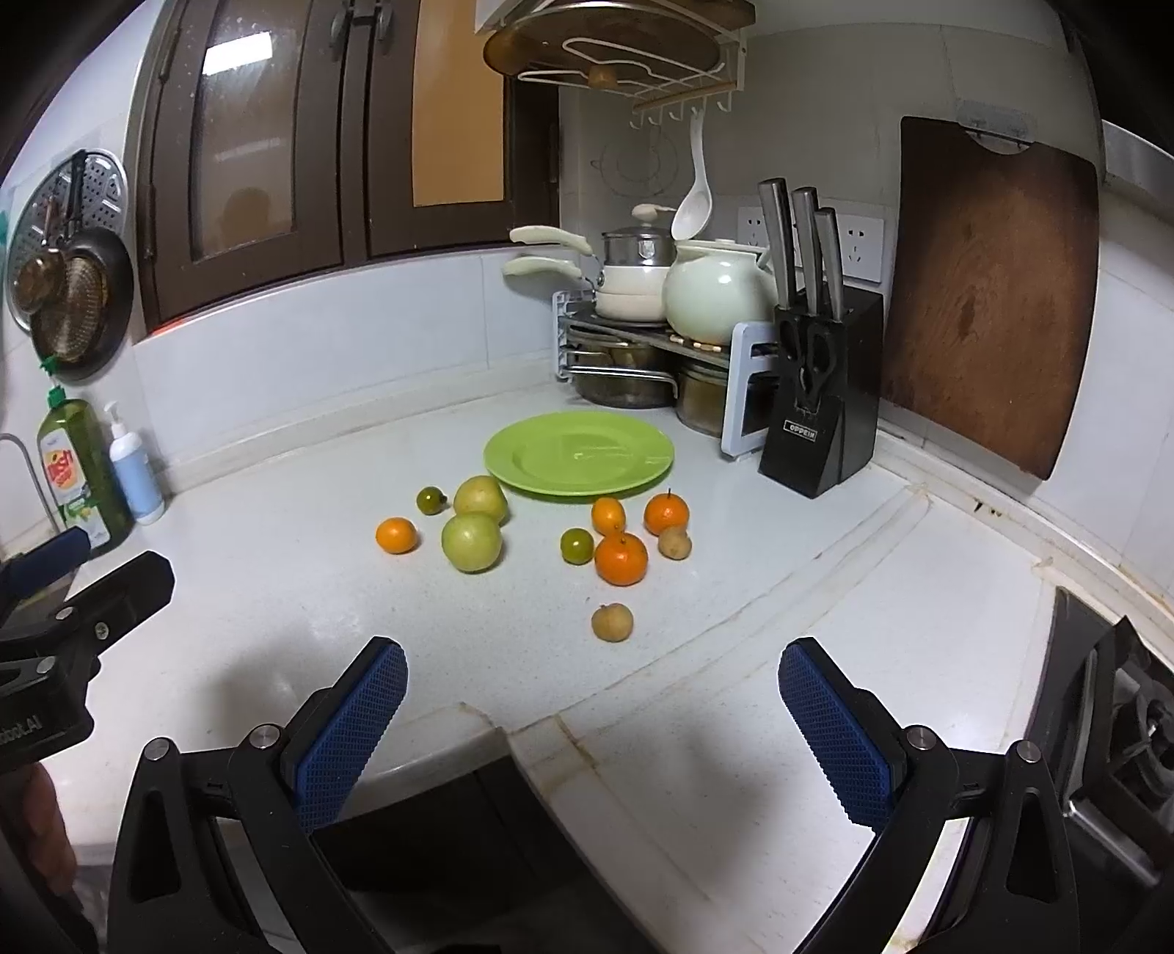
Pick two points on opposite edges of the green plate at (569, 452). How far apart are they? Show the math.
True span ≈ 22.0 cm
Edges: (484, 453), (673, 453)
Span in the image = 673 - 484 = 189 px
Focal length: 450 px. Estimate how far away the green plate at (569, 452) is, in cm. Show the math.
Distance from the camera = focal length · true span / span in the image = 450 · 22.0 / 189 = 52.4 cm
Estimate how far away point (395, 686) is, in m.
0.095
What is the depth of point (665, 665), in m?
0.289
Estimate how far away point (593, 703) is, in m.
0.265
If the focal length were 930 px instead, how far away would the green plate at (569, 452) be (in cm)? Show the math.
Distance from the camera = focal length · true span / span in the image = 930 · 22.0 / 189 = 108.3 cm
